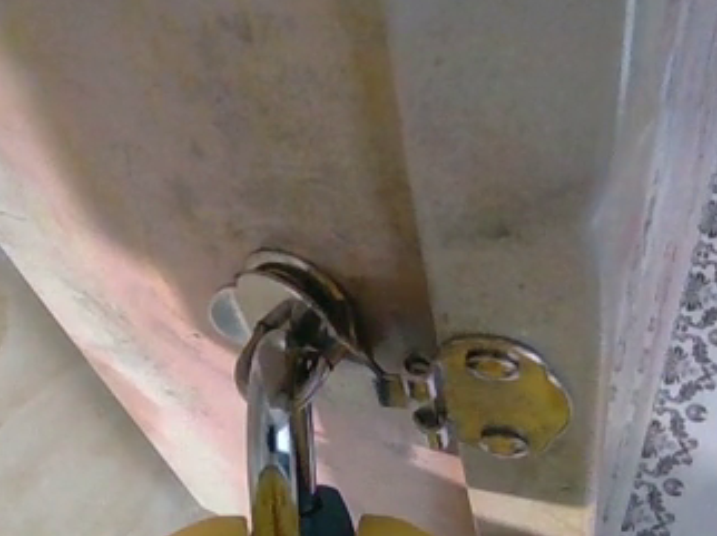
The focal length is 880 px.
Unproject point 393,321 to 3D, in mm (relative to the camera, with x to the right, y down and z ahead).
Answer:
(3, 5, 87)

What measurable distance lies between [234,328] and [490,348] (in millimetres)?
29

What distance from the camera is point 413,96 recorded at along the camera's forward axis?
61 mm

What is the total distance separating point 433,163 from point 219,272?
35 mm

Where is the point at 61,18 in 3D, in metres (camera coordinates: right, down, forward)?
(-0.024, -0.020, 0.070)

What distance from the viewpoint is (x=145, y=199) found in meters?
0.087

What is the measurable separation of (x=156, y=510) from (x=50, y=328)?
0.066 metres

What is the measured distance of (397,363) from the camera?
0.308 ft

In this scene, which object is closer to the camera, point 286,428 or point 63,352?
point 286,428

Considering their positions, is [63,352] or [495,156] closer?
[495,156]

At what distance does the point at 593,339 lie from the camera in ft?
0.248

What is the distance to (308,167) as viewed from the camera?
0.073m

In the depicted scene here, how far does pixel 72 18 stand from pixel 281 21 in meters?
0.020

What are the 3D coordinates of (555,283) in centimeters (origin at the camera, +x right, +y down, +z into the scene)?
(1.6, 0.1, 7.1)

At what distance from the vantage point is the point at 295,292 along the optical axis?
0.083 m

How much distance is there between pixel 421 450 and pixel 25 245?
58mm

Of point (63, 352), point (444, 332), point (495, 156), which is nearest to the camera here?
point (495, 156)

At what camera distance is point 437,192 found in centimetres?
6.8

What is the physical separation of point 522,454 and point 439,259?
32 mm

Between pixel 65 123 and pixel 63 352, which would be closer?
pixel 65 123

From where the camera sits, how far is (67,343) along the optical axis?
0.498 feet

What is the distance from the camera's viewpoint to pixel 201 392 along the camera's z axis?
12.5cm

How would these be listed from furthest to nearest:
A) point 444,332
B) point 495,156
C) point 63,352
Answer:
1. point 63,352
2. point 444,332
3. point 495,156
